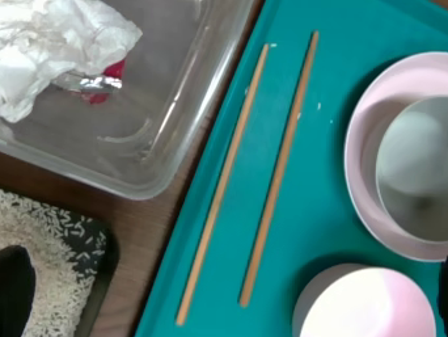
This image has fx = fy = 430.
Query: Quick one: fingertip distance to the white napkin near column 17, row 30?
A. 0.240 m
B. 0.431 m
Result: A
